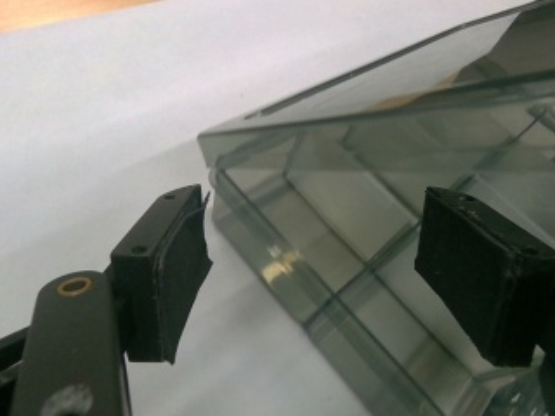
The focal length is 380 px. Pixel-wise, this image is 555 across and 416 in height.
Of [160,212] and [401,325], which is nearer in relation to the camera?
[160,212]

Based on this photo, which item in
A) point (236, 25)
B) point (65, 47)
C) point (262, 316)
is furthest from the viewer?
point (236, 25)

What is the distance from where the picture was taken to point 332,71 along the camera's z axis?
0.855ft

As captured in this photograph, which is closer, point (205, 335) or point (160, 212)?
point (160, 212)

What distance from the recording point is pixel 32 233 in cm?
15.2

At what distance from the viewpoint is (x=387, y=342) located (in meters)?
0.16

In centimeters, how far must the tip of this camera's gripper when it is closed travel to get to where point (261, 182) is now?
8.3

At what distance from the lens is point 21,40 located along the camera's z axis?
20.8 cm

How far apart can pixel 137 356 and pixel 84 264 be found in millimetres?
91

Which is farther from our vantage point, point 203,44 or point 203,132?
point 203,44

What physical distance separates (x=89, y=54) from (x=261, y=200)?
0.13 m

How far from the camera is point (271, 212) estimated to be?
0.18 m

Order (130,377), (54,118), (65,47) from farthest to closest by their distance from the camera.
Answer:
(65,47) → (54,118) → (130,377)

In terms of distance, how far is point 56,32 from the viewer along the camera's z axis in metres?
0.22

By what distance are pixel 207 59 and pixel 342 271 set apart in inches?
6.15

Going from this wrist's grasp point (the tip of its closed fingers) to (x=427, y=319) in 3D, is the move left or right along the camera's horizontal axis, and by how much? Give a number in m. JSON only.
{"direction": "right", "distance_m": 0.057}

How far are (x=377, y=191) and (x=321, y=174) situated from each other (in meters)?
0.03

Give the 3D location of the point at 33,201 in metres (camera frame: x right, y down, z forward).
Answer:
(-0.104, -0.003, 0.159)

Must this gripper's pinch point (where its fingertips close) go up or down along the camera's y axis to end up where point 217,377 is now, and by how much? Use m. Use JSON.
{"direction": "down", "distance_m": 0.060}

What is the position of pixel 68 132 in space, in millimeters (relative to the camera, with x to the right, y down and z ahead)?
(-102, -37, 183)

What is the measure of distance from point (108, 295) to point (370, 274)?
132mm

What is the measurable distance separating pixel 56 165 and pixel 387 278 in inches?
6.31

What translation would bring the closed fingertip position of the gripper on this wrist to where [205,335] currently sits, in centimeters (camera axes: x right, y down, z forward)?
(-3.7, 4.7, 3.4)

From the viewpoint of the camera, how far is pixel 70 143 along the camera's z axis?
0.18 metres

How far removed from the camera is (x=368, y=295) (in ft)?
0.56

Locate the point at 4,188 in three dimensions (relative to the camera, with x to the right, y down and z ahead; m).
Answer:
(-0.117, -0.009, 0.159)

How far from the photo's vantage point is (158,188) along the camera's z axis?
0.582 feet
